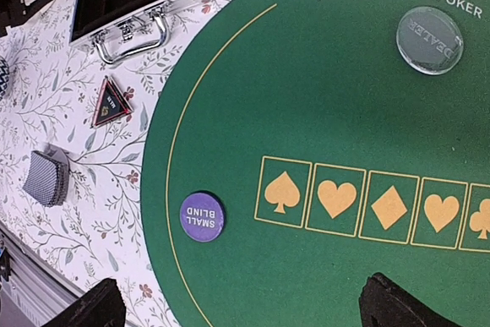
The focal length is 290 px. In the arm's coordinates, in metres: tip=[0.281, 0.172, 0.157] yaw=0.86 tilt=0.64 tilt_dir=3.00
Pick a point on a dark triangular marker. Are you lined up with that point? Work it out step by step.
Dark triangular marker: at (112, 106)
Going straight down, the gripper lands at: (307, 225)
Error right in the image: about -0.215 m
Error up in the image: about 0.125 m
Image right, in the arm's axes = (cos(yaw), sin(yaw)) = (cos(0.86), sin(0.86)) = (0.652, 0.758)
Image up, in the arm's axes = (-sin(yaw), cos(yaw)) = (-0.758, 0.652)
Move = error right * image right + error up * image up = -0.215 * (0.652, 0.758) + 0.125 * (-0.758, 0.652) = (-0.235, -0.081) m
Target = tip + move = (0.281, 0.172) + (-0.235, -0.081) = (0.046, 0.091) m
Distance to move = sqrt((-0.235)^2 + (-0.081)^2) = 0.249 m
Lined up (within 0.02 m)? 0.249 >= 0.02, so no
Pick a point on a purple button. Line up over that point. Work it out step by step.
Purple button: at (202, 213)
Going straight down, the gripper lands at: (307, 225)
Error right in the image: about -0.097 m
Error up in the image: about 0.008 m
Image right, in the arm's axes = (cos(yaw), sin(yaw)) = (cos(0.86), sin(0.86)) = (0.652, 0.758)
Image up, in the arm's axes = (-sin(yaw), cos(yaw)) = (-0.758, 0.652)
Move = error right * image right + error up * image up = -0.097 * (0.652, 0.758) + 0.008 * (-0.758, 0.652) = (-0.069, -0.068) m
Target = tip + move = (0.281, 0.172) + (-0.069, -0.068) = (0.212, 0.104) m
Distance to move = sqrt((-0.069)^2 + (-0.068)^2) = 0.097 m
Lined up before the move (within 0.02 m)? 0.097 >= 0.02, so no
